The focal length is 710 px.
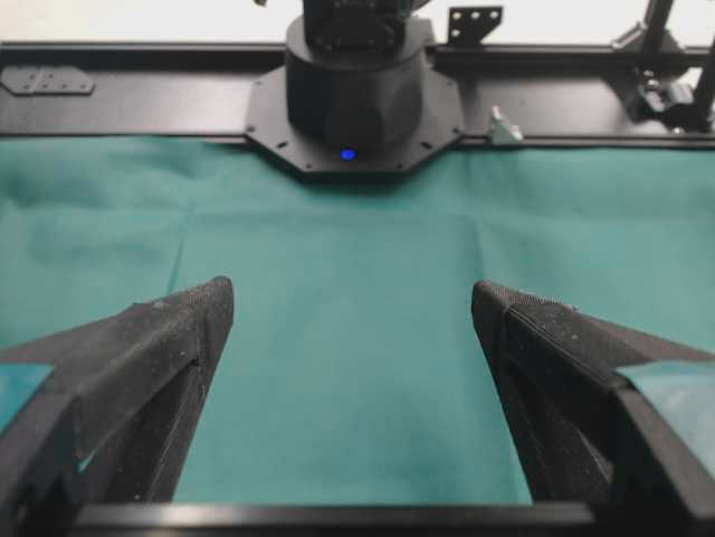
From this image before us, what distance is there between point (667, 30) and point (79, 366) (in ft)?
2.572

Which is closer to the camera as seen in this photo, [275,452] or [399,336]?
[275,452]

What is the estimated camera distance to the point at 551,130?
2.131ft

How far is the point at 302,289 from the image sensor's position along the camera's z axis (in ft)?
1.689

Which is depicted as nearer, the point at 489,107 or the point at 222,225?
the point at 222,225

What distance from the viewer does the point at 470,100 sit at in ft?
2.253

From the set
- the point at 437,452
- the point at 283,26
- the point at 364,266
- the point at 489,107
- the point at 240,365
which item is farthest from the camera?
the point at 283,26

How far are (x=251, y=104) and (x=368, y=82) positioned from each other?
0.131m

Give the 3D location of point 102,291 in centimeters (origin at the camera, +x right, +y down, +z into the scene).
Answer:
(-17.6, 1.9, 51.5)

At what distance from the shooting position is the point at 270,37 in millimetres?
806

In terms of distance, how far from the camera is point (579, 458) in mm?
128

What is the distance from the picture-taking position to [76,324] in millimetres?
492

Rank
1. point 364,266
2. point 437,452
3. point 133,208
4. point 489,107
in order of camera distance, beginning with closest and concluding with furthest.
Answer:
point 437,452
point 364,266
point 133,208
point 489,107

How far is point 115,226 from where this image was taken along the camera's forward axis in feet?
1.842

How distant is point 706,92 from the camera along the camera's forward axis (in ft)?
2.196

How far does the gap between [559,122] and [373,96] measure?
0.196 m

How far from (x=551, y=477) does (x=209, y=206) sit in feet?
1.588

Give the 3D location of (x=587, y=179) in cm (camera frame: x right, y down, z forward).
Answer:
(20.3, -7.2, 59.5)

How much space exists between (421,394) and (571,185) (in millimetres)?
248

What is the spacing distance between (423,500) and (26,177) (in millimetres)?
422

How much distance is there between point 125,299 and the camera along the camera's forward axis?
1.671 ft

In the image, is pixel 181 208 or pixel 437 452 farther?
pixel 181 208

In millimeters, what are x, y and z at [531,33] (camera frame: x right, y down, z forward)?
(209, -261, 799)
